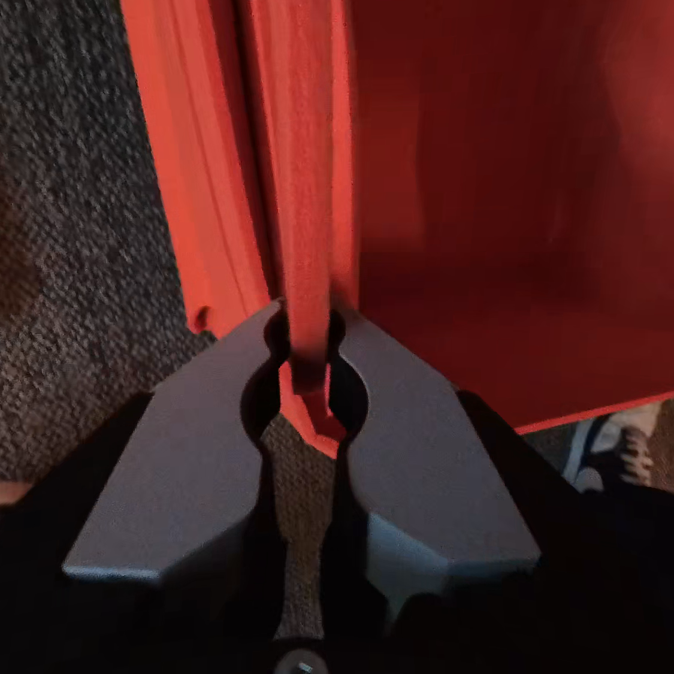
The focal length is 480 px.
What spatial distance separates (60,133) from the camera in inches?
13.78

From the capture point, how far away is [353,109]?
0.380 ft

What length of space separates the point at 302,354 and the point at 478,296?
0.224m

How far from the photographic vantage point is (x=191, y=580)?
0.063 m

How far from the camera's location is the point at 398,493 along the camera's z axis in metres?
0.075

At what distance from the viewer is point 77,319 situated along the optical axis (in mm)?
378

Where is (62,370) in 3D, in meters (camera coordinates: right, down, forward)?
(-0.224, 0.028, 0.380)

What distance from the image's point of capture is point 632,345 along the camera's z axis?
13.52 inches

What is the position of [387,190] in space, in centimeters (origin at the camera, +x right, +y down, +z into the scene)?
(2.9, -8.7, 29.2)

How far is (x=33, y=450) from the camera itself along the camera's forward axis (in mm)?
380

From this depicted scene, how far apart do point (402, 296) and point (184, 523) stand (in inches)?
10.20

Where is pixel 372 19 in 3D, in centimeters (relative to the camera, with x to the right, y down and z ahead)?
(1.7, -16.2, 25.1)

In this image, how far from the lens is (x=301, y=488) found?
51.1 centimetres

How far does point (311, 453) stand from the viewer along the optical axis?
1.665 ft
